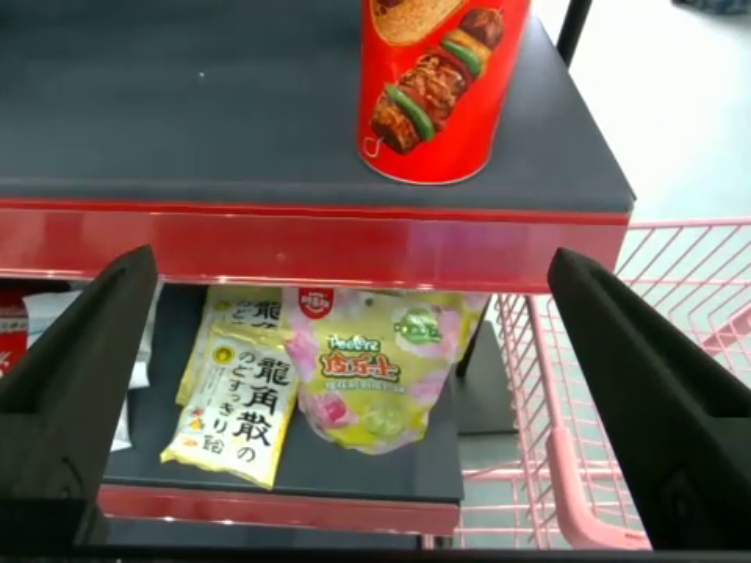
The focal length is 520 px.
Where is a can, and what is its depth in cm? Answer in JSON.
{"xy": [440, 44], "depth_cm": 18.6}
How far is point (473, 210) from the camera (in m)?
0.228
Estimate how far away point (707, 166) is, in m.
1.810
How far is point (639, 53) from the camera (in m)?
2.278
